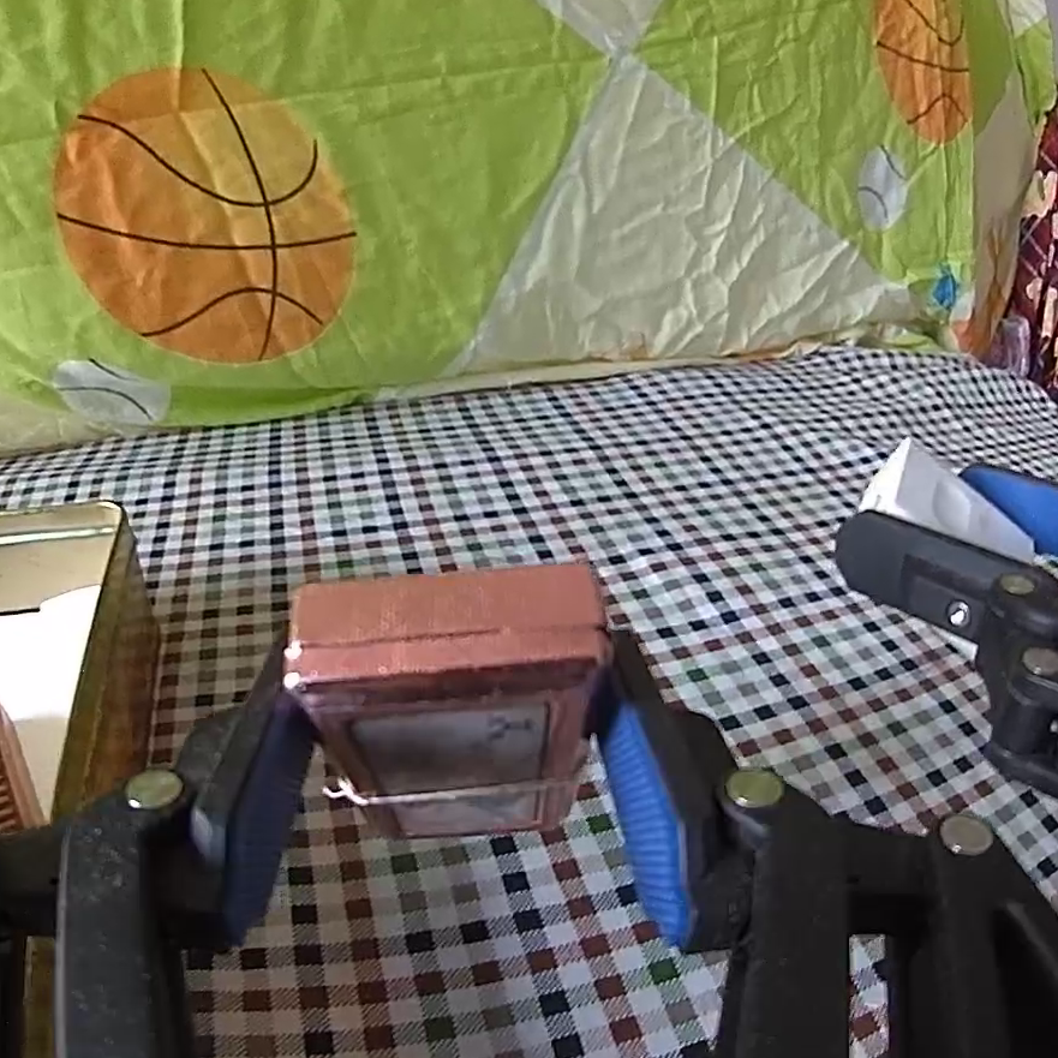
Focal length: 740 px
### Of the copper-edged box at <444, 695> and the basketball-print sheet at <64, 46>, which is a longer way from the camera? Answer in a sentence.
From the camera's viewpoint, the farther of the copper-edged box at <444, 695> and the basketball-print sheet at <64, 46> is the basketball-print sheet.

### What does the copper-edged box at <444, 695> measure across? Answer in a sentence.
In reality, the copper-edged box at <444, 695> is 4.0 cm wide.

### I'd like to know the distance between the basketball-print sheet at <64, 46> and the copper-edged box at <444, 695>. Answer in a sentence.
Measured point to point, the basketball-print sheet at <64, 46> and the copper-edged box at <444, 695> are 34.8 cm apart.

